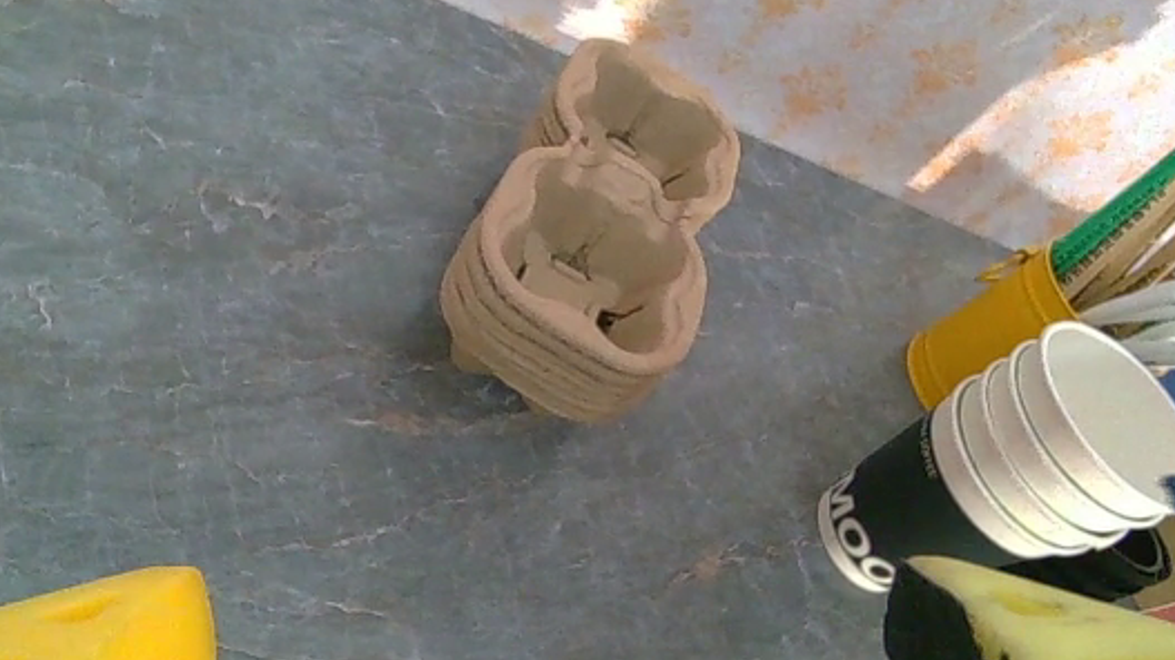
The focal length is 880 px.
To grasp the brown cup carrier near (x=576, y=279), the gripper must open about 10.6 centimetres.
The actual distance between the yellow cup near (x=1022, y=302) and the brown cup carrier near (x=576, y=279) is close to 28.6 centimetres.
